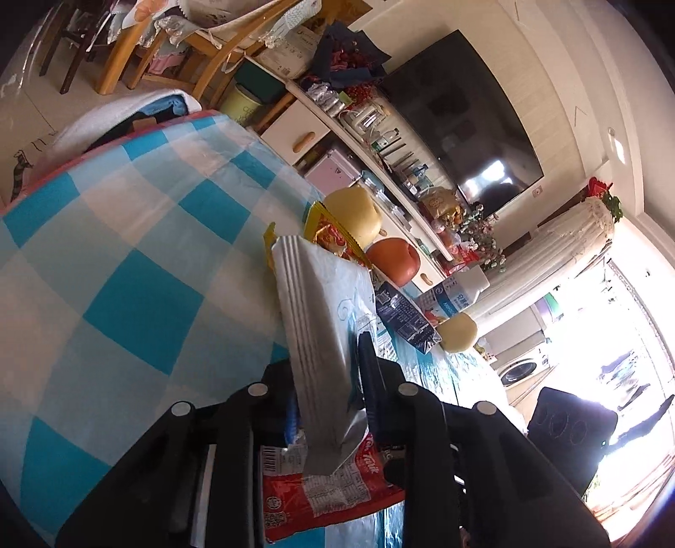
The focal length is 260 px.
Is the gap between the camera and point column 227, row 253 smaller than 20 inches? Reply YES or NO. YES
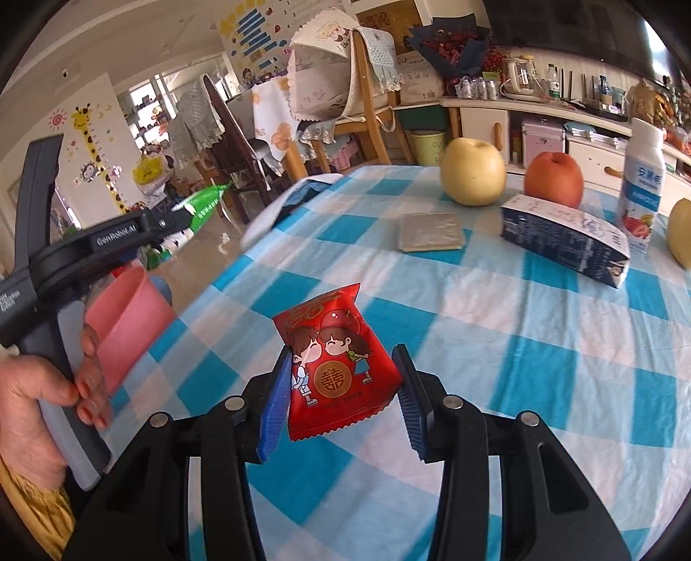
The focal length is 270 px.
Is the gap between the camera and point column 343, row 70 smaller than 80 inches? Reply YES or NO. YES
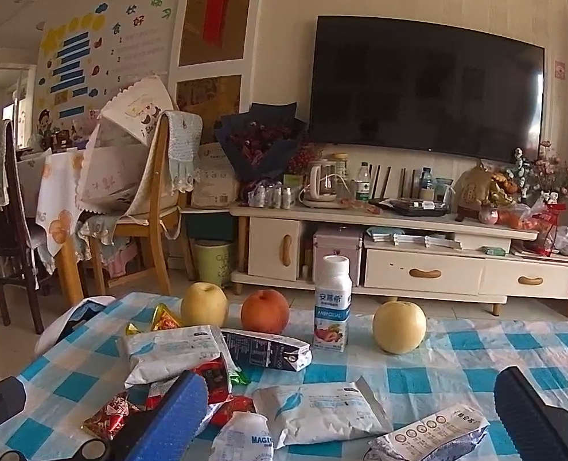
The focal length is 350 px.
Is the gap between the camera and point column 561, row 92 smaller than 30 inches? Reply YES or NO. NO
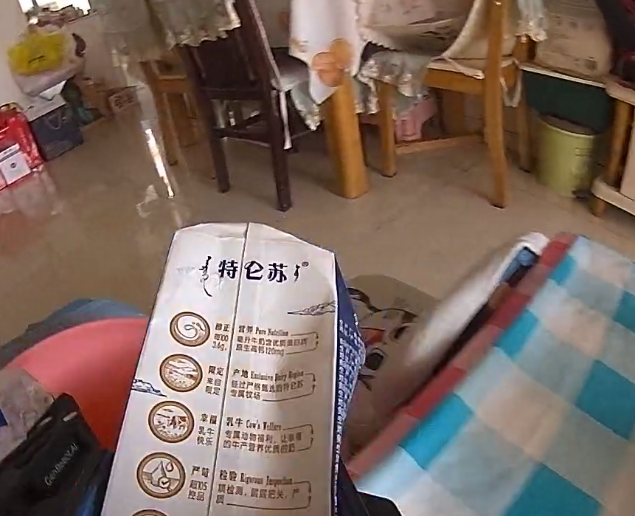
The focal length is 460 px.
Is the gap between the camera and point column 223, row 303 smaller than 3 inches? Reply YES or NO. NO
